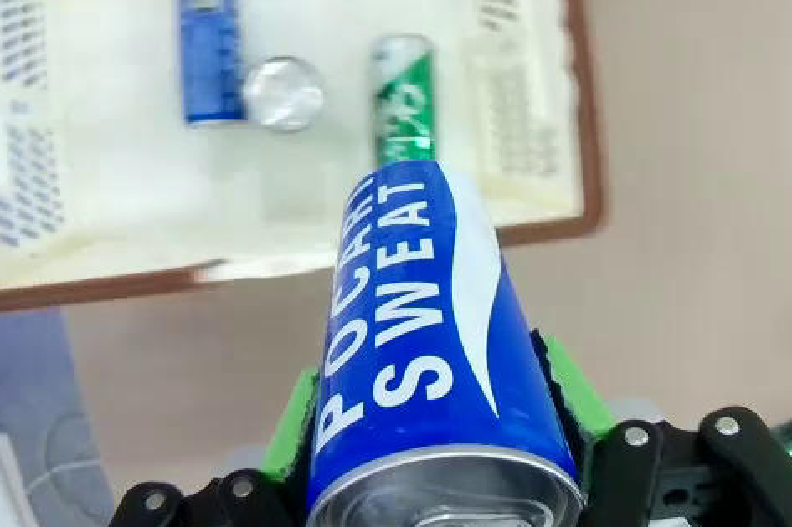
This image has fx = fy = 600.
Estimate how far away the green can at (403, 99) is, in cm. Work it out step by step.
True size ≈ 4.9 cm
Endpoints: (374, 100), (435, 99)
Size in the image = √((435 - 374)² + (100 - 99)²) = 61 px
Distance = focal length × true size / size in the image = 600 × 4.9 / 61 = 48.2 cm
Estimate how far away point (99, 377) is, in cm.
49.7
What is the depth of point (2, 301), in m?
0.286
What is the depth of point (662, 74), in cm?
56.7
